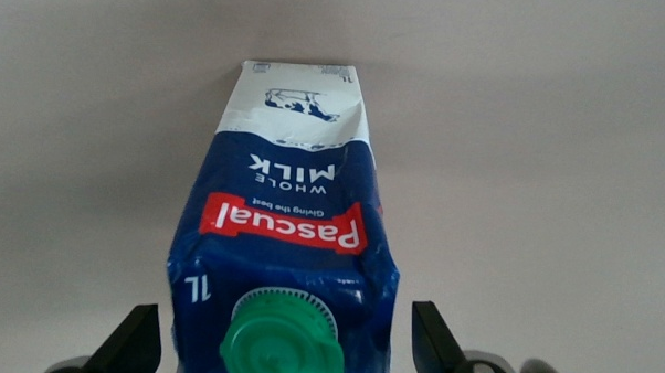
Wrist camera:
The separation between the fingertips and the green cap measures 4.6 cm.
